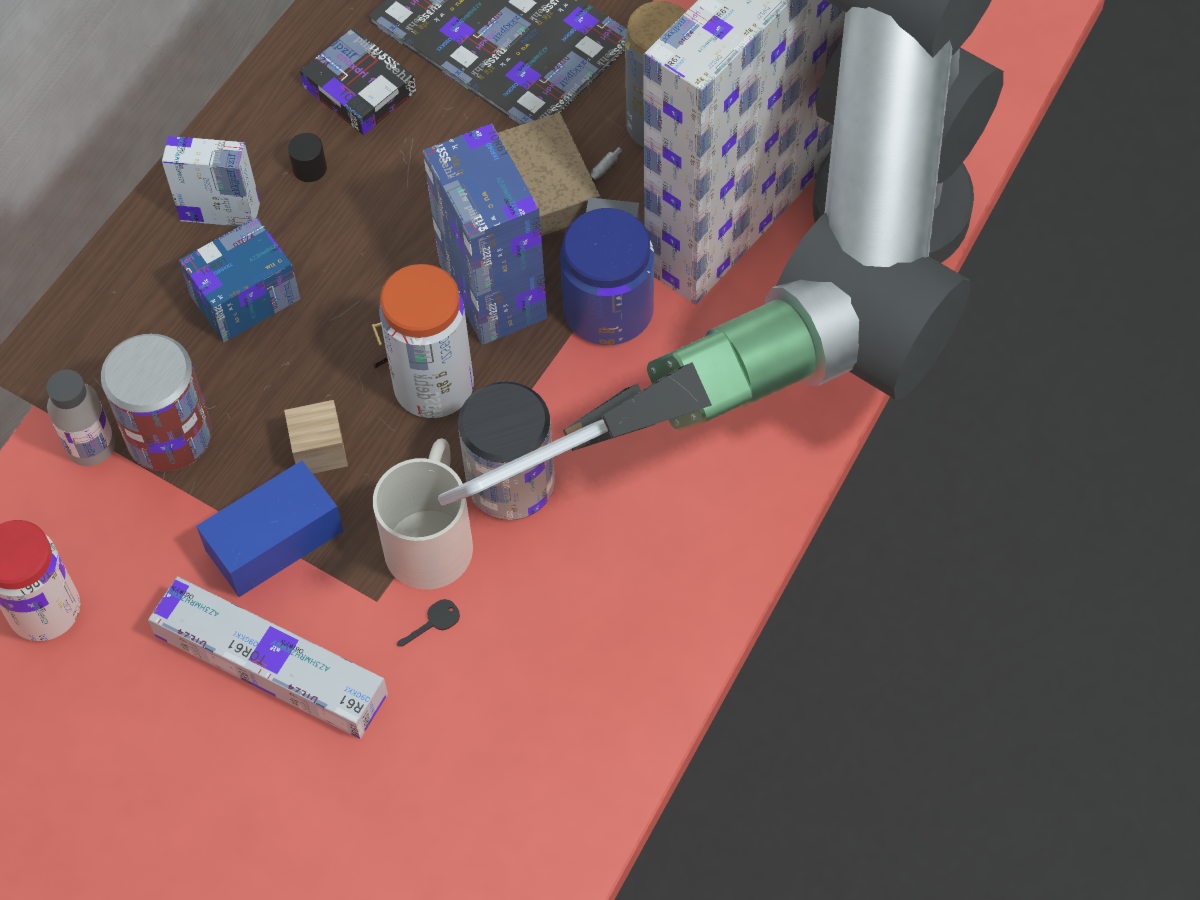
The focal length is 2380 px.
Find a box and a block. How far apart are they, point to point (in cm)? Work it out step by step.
Box: at (268, 657), depth ≈ 188.8 cm
Block: at (316, 436), depth ≈ 197.4 cm
Offset in the image plane ≈ 17.8 cm
Depth offset = 197.4 − 188.8 = 8.6 cm
Total distance = √(offset in the image plane² + depth offset²) = √(17.8² + 8.6²) = 19.8 cm
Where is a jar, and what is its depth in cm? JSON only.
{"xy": [34, 583], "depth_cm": 185.5}
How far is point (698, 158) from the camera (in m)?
1.886
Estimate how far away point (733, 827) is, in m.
2.841
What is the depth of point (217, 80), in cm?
288.0
